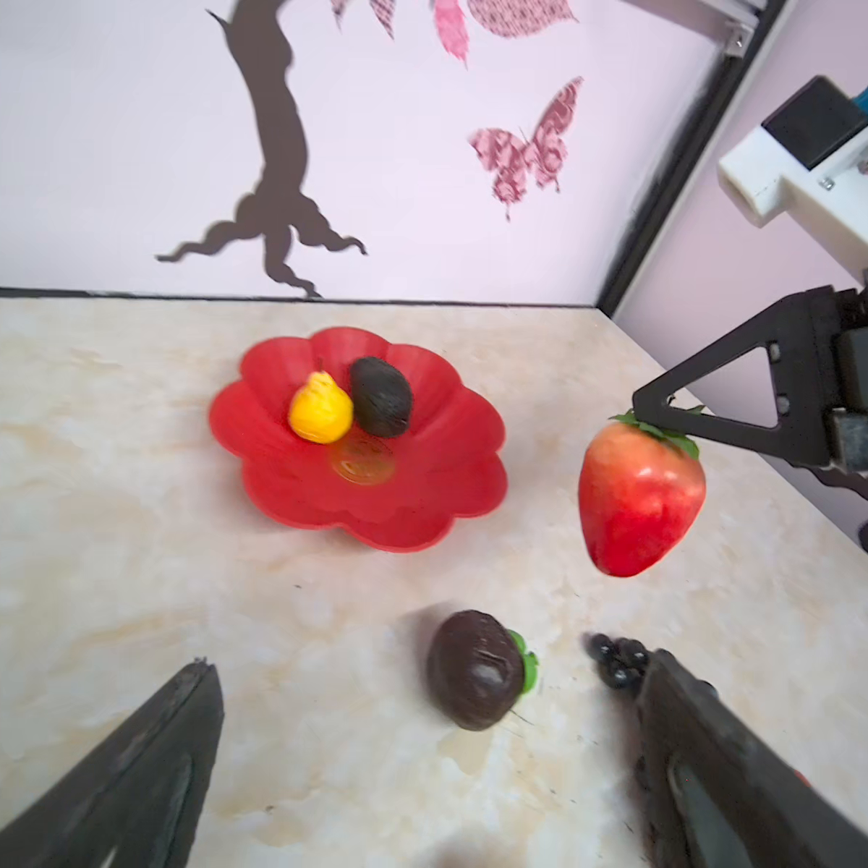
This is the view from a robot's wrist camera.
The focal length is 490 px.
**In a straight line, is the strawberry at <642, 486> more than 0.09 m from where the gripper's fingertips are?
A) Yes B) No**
A

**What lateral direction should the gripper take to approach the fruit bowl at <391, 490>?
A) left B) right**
A

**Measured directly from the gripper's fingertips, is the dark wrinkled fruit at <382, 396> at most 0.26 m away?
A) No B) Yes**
A

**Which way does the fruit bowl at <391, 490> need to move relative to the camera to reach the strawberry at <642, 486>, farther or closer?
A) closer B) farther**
A

